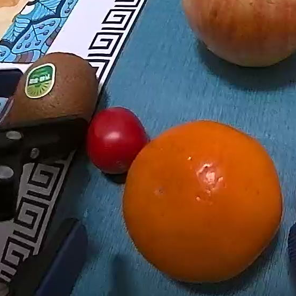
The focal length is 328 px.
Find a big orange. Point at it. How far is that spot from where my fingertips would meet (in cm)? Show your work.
Where the fingertips would meet: pixel (188, 232), depth ≈ 12.9 cm
Big orange: pixel (202, 199), depth ≈ 9.9 cm
Forward = object depth − fingertip depth = 9.9 − 12.9 = -3.0 cm
Right of the fingertips ≈ 0.4 cm
Down from the fingertips ≈ -1.9 cm
Straight-line distance = √(forward² + right² + down²) = √((-3.0)² + 0.4² + (-1.9)²) = 3.6 cm
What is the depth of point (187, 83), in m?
0.185
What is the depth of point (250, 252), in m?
0.104
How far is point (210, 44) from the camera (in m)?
0.158
